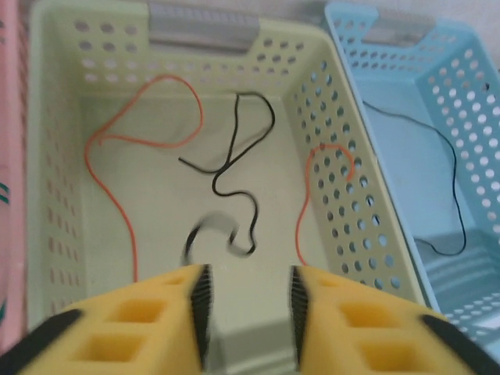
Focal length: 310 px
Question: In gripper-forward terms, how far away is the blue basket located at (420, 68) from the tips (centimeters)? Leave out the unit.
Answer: 33.2

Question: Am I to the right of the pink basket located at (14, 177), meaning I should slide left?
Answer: yes

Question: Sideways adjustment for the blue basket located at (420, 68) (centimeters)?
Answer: right: 20.5

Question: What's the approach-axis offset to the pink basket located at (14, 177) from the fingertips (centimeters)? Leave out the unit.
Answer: 5.3

